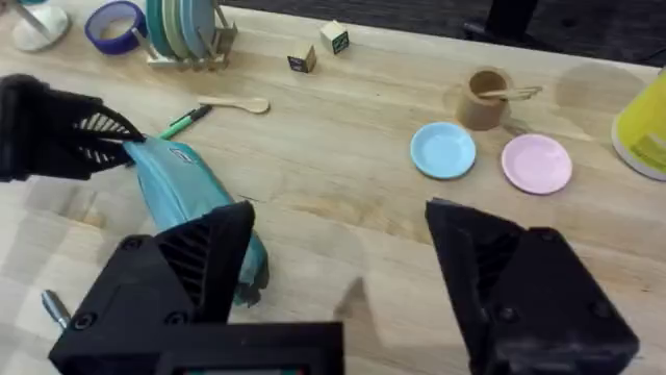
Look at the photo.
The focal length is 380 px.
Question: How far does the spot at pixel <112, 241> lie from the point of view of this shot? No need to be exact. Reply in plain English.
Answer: It's roughly 49cm from the lens.

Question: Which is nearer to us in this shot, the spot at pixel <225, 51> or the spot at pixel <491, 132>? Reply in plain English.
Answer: The spot at pixel <491, 132>, it seems.

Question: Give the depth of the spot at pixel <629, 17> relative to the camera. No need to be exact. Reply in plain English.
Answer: I'd say 159cm.

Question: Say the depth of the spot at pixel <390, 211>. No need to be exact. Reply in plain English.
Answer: I'd say 46cm.

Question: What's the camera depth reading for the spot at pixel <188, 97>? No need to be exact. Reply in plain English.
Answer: Maybe 57cm.

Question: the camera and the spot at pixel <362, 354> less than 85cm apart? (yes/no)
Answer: yes

